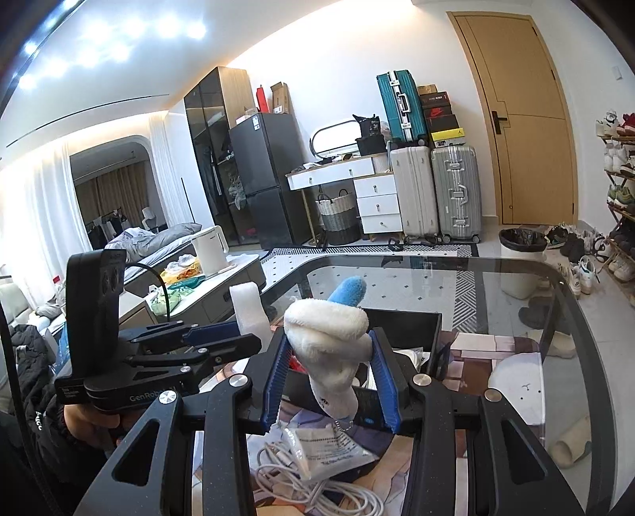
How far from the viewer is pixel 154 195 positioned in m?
3.509

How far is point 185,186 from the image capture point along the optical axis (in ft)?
9.551

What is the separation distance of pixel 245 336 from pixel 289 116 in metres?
2.698

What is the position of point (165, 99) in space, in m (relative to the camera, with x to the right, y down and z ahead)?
(-2.330, -2.491, 2.163)

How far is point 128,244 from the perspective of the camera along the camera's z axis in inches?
66.58

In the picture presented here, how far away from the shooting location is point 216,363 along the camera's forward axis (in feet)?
0.511

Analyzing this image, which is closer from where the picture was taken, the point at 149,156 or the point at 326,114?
the point at 326,114

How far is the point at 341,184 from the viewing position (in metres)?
2.342

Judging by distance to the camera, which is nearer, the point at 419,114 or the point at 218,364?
the point at 218,364

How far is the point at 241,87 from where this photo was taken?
83.40 inches

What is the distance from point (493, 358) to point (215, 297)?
102.5cm

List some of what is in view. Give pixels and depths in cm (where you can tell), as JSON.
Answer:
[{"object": "white plush toy", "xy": [330, 349], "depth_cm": 10.2}, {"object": "white packet", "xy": [333, 445], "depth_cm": 19.3}, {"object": "coiled white cable", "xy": [318, 488]}]

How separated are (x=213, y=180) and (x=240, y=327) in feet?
10.167

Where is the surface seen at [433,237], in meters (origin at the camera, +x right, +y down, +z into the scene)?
(0.822, -0.297, 1.794)

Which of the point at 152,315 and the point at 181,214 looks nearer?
the point at 152,315

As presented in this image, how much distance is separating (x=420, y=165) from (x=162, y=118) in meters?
3.748

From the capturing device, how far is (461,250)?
1577 millimetres

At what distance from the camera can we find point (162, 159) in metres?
2.726
